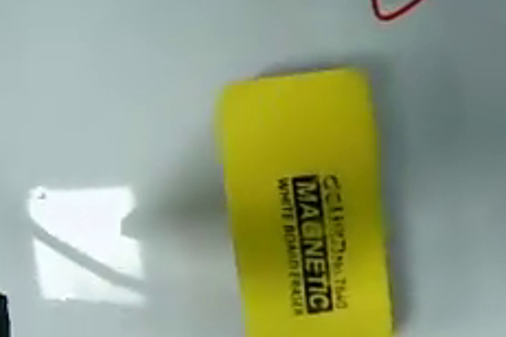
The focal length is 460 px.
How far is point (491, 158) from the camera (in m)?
0.17
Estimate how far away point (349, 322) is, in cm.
13.7
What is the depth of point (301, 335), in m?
0.14
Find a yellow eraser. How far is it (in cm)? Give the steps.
Pixel: (299, 147)
Opposite edges: (233, 241), (381, 224)
Size in the image = √((381 - 233)² + (241 - 224)²) = 149 px
Real size ≈ 4.7 cm
Distance = focal length · real size / size in the image = 460 · 4.7 / 149 = 14.5 cm
